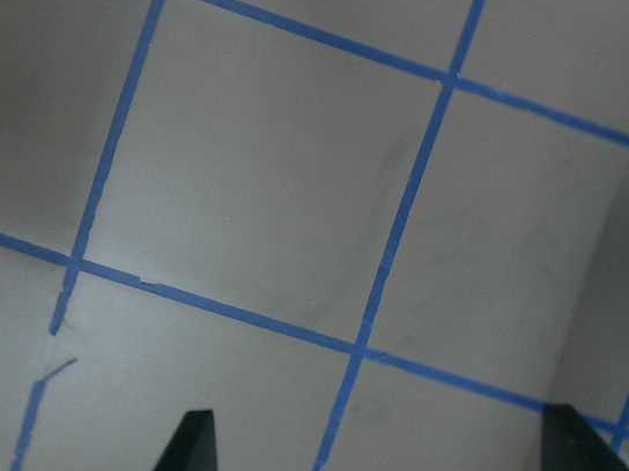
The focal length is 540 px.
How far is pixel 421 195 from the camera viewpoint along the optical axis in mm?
443

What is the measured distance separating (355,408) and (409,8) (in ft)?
1.10

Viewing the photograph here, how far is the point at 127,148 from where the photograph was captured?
1.458 ft

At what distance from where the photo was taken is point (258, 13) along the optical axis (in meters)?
0.43

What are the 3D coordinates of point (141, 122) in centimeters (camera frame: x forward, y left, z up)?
(44.2, 14.1, 9.2)

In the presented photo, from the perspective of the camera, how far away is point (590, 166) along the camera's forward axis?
1.434 feet

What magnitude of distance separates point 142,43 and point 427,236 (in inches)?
11.02

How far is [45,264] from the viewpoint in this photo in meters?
0.46

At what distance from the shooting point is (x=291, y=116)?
0.44 meters

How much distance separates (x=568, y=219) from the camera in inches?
17.40

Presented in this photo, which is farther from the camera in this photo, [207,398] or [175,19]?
[207,398]

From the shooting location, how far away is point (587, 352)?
1.481 ft

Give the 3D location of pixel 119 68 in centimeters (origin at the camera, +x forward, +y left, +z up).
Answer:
(43.8, 15.7, 13.5)

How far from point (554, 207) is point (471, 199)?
0.230 feet

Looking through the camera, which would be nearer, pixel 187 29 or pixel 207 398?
pixel 187 29

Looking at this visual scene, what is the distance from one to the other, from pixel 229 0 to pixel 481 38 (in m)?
0.21

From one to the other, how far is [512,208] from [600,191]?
0.246 ft

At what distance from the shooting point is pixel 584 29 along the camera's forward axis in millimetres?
427

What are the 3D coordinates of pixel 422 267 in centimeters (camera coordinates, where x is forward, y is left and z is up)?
(44.9, -9.1, -2.7)

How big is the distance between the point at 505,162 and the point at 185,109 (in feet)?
0.87
